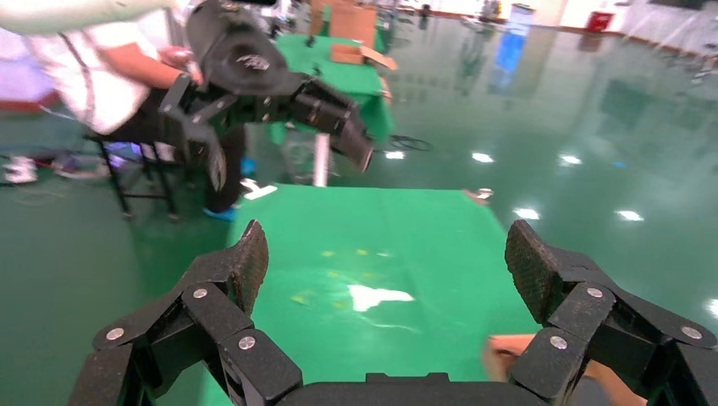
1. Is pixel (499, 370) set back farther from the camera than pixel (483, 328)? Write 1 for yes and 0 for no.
0
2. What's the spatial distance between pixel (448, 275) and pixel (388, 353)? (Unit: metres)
0.221 m
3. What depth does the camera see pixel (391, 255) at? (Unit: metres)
Maybe 0.752 m.
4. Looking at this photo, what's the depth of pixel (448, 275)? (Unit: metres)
Maybe 0.722 m.
